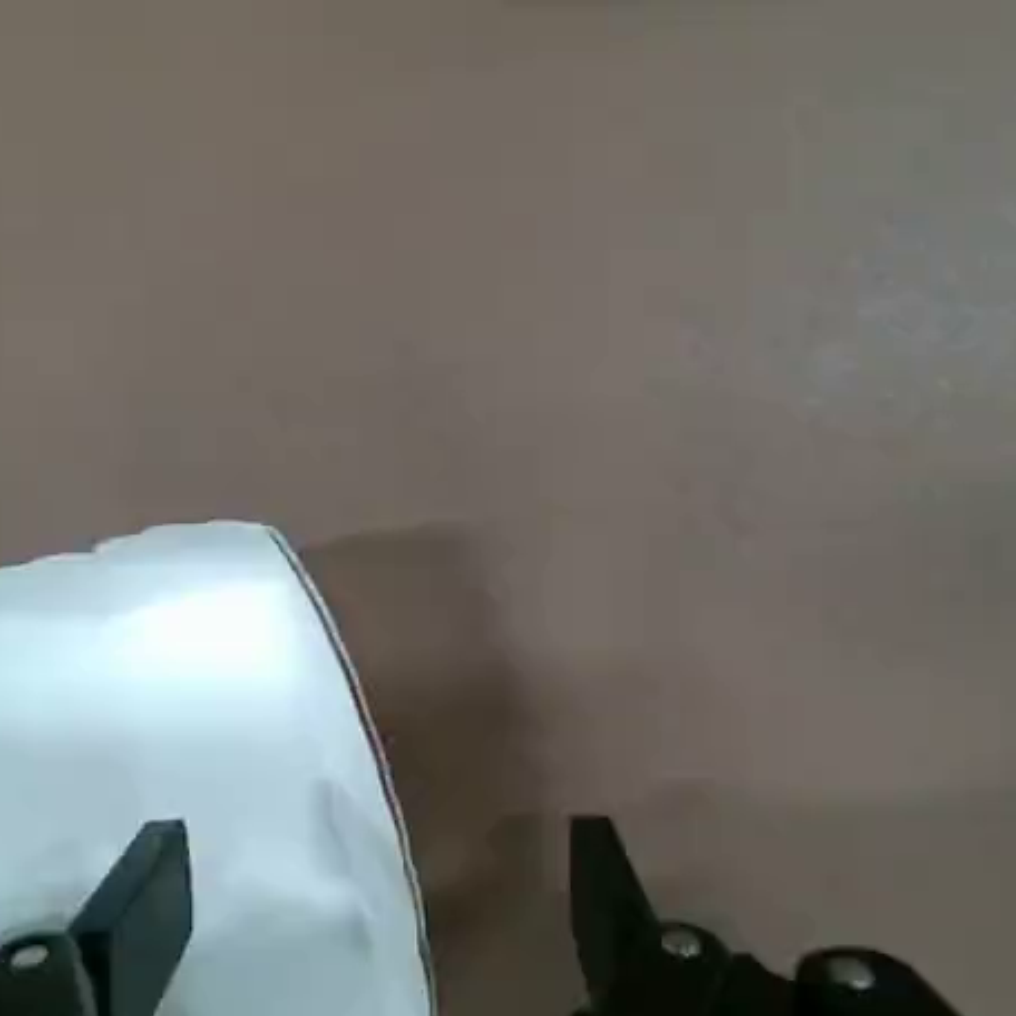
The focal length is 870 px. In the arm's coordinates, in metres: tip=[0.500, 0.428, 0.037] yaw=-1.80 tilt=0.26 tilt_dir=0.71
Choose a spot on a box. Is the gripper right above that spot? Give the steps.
Box: at (141, 760)
Where the gripper would land: (385, 840)
Gap right in the image ≈ -0.040 m
Gap up in the image ≈ 0.016 m
Image right, in the arm's axes = (cos(yaw), sin(yaw)) = (cos(-1.80), sin(-1.80)) = (-0.227, -0.974)
Image up, in the arm's axes = (-sin(yaw), cos(yaw)) = (0.974, -0.227)
Move = gap right × image right + gap up × image up = -0.040 × (-0.227, -0.974) + 0.016 × (0.974, -0.227) = (0.025, 0.035) m
Goal = tip + move = (0.500, 0.428) + (0.025, 0.035) = (0.525, 0.463) m
Length of the move = √(0.025² + 0.035²) = 0.043 m
Lined up (within 0.02 m)? 0.043 ≥ 0.02, so no
